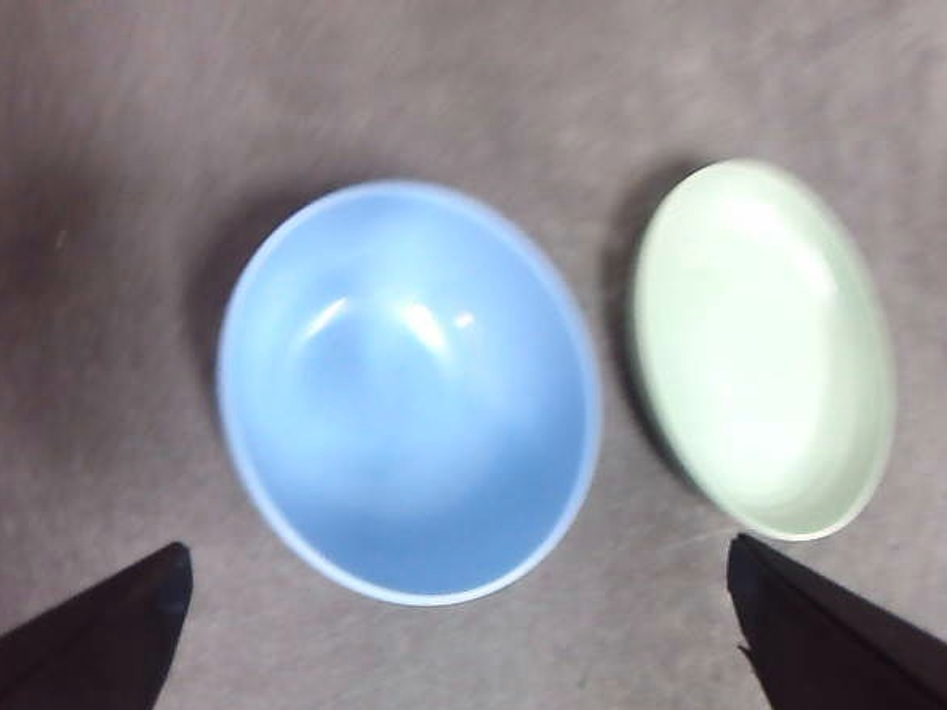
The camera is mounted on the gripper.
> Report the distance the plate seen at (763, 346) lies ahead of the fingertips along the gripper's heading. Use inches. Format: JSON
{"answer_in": 11}
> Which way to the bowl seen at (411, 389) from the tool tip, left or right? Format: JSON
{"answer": "left"}
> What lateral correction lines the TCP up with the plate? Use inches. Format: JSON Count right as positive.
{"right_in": 7}
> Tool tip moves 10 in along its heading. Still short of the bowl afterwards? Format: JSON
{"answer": false}
